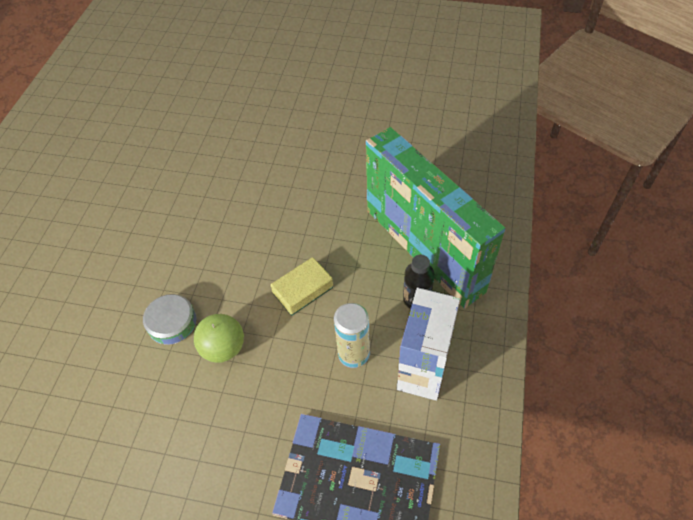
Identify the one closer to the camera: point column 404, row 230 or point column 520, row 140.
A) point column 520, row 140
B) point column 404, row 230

B)

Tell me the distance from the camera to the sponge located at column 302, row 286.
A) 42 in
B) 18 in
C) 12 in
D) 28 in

A)

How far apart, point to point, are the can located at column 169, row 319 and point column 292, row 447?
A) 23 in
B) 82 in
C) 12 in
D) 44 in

C)

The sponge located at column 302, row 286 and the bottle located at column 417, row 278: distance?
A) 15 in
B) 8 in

B)

